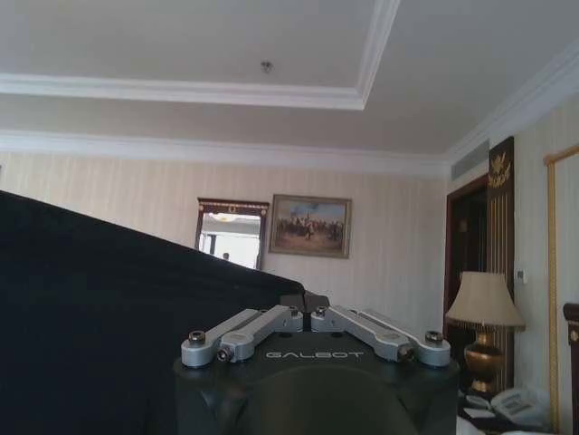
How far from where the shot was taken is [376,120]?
2954 millimetres

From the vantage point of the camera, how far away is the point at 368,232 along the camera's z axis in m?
3.60

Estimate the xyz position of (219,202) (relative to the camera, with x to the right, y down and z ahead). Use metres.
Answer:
(-0.682, -0.181, 3.651)

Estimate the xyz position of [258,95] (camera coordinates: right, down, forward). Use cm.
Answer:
(-21.7, -98.5, 280.1)

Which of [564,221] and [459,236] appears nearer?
[564,221]

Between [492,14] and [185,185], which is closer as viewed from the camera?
[492,14]

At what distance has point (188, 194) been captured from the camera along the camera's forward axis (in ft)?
12.42

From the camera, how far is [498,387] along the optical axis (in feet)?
6.92

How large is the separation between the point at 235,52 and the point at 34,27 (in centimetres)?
128.1

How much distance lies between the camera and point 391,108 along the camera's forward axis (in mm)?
2714

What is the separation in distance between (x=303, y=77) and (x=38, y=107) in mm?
2472

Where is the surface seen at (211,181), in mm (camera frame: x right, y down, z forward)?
(-795, -410, 3787)

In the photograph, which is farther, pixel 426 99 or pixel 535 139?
pixel 426 99

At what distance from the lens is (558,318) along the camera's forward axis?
1.85 meters

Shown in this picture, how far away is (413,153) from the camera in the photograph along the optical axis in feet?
11.94

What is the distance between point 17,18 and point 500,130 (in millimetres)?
3320

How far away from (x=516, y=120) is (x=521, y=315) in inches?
51.11

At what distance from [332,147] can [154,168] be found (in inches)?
76.06

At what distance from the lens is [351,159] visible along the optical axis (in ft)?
12.18

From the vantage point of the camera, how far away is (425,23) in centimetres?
177.4

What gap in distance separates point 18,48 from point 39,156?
1.76 meters

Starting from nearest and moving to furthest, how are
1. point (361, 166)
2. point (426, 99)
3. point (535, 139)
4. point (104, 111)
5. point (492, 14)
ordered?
1. point (492, 14)
2. point (535, 139)
3. point (426, 99)
4. point (104, 111)
5. point (361, 166)

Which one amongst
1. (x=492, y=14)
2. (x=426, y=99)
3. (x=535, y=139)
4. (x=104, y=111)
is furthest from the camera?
(x=104, y=111)
